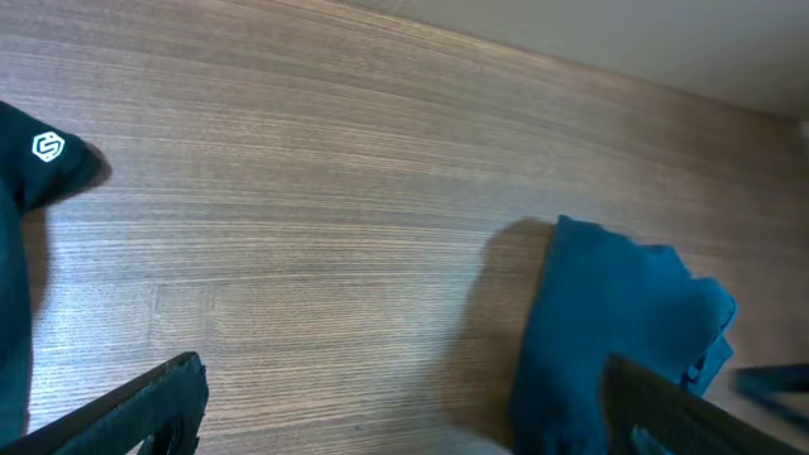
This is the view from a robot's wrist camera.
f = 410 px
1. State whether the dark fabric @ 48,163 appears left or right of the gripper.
left
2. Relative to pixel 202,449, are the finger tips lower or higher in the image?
higher
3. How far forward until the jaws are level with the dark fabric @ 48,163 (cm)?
18.5
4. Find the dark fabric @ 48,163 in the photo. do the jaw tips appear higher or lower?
lower
